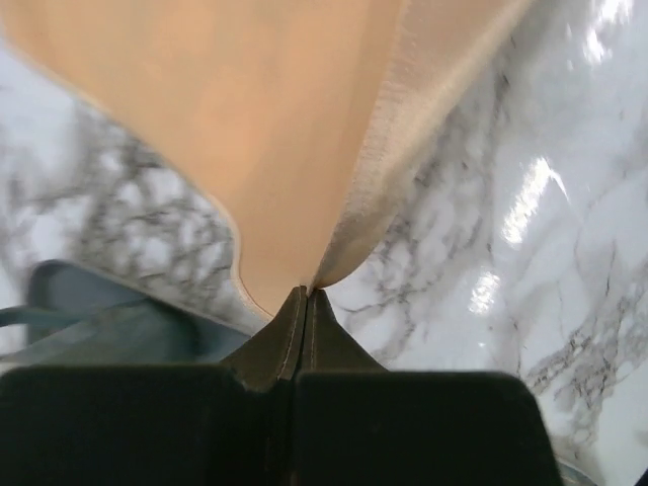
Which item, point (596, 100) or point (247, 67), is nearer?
point (596, 100)

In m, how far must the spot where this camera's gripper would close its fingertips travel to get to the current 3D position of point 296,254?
0.109

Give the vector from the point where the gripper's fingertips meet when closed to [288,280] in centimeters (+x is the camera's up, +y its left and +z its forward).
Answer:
(-0.3, 1.9, 11.6)

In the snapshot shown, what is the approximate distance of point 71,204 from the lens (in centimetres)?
29.5

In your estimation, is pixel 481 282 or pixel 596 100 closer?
pixel 596 100

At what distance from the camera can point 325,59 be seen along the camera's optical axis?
219 millimetres

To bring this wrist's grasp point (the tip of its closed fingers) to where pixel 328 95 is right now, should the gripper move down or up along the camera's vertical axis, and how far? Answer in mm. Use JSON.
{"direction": "up", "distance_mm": 105}

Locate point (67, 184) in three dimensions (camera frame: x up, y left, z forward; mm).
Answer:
(47, 192, 290)

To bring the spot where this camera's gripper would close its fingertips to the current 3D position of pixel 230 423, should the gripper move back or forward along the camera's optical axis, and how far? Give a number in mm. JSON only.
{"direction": "back", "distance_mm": 106}

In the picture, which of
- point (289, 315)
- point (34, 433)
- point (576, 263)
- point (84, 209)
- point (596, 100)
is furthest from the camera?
point (84, 209)

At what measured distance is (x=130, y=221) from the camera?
0.287 m

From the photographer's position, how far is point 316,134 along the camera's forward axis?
9.12 inches

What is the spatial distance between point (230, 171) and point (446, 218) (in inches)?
5.39

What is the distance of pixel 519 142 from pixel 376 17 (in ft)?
0.330

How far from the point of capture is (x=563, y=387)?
0.813ft

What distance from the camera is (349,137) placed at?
0.741 ft

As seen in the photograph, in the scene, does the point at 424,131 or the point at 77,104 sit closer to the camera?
the point at 424,131

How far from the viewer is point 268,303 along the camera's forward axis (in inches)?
10.86

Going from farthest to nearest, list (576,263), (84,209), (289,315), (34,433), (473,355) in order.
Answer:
(84,209) → (473,355) → (576,263) → (289,315) → (34,433)

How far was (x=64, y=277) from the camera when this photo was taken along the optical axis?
305mm

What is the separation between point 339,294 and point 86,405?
0.236 m

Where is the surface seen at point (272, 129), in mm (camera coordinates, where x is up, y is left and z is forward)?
(71, 32, 239)

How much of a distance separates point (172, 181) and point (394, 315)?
17.4cm

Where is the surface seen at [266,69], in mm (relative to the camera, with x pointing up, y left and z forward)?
(104, 35, 229)

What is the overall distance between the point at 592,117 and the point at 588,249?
0.232 feet

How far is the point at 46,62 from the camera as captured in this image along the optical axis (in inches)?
10.30

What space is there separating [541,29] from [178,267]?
0.866ft
